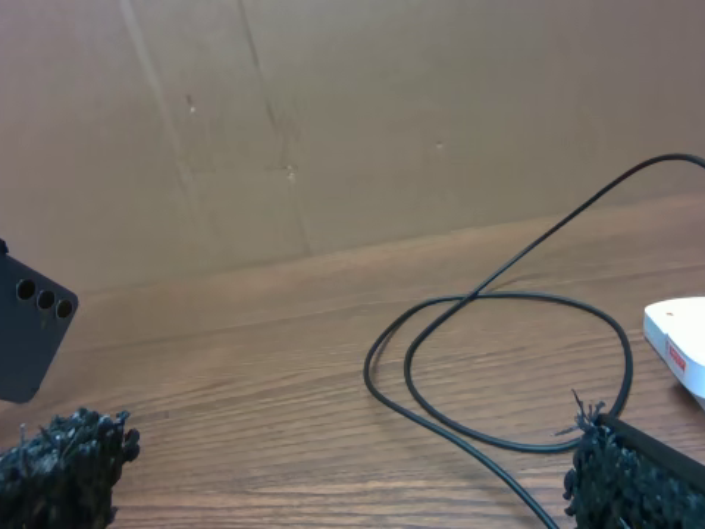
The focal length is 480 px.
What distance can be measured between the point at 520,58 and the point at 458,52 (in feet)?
0.23

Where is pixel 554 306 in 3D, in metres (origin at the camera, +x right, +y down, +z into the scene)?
(0.181, 0.038, 0.427)

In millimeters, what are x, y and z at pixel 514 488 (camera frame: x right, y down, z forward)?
(93, 128, 271)

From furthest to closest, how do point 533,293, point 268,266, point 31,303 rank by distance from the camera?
point 268,266 > point 533,293 > point 31,303

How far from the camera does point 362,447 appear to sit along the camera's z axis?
33.4 cm

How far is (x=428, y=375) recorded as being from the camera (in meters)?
0.38

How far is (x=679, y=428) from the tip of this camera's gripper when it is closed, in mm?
282

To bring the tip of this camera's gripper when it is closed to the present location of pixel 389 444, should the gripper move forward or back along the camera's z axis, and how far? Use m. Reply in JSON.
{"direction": "forward", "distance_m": 0.235}

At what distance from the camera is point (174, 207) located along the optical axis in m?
0.66

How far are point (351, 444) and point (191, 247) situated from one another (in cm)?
44.4

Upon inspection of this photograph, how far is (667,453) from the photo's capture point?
7.4cm

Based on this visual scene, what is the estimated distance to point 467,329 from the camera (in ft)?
1.40

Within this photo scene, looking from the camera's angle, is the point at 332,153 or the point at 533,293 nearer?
the point at 533,293

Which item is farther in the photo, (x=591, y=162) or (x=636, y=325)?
(x=591, y=162)

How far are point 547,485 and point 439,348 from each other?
0.498 feet

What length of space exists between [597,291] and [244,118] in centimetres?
44.6

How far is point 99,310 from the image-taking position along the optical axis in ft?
2.20

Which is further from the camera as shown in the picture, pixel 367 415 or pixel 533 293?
pixel 533 293

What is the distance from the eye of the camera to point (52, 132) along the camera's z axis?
0.63 meters

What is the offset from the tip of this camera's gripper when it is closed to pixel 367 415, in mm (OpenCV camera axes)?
(12, 80, 266)

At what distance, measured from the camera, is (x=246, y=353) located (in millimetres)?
478

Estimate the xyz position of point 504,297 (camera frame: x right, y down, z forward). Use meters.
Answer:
(0.146, 0.032, 0.458)

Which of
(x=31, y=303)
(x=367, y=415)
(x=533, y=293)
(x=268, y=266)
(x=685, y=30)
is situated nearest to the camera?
(x=31, y=303)

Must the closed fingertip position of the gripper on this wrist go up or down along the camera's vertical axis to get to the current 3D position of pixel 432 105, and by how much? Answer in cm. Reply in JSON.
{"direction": "up", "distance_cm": 22.4}

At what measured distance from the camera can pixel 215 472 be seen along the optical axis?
34.6cm

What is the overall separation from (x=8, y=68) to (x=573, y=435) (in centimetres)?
74.8

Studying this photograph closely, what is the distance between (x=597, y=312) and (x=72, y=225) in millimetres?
688
